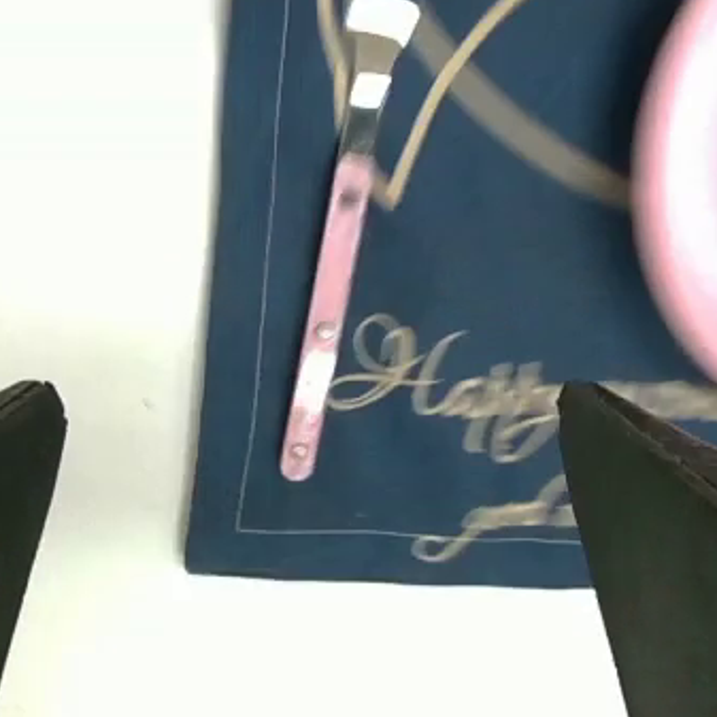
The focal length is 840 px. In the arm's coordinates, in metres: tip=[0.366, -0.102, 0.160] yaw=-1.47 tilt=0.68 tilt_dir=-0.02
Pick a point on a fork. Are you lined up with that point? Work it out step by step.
Fork: at (345, 241)
Going straight down, the gripper lands at: (284, 267)
Offset right in the picture ~ 0.021 m
Offset up in the picture ~ 0.009 m
Picture right, in the arm's axes = (cos(yaw), sin(yaw)) = (cos(-1.47), sin(-1.47)) = (0.101, -0.995)
Picture up, in the arm's axes = (-sin(yaw), cos(yaw)) = (0.995, 0.101)
Move = offset right * picture right + offset up * picture up = 0.021 * (0.101, -0.995) + 0.009 * (0.995, 0.101) = (0.011, -0.020) m
Target = tip + move = (0.366, -0.102) + (0.011, -0.020) = (0.377, -0.122) m
Length of the move = sqrt(0.011**2 + (-0.020)**2) = 0.023 m
Lined up (within 0.02 m)? 0.023 >= 0.02, so no
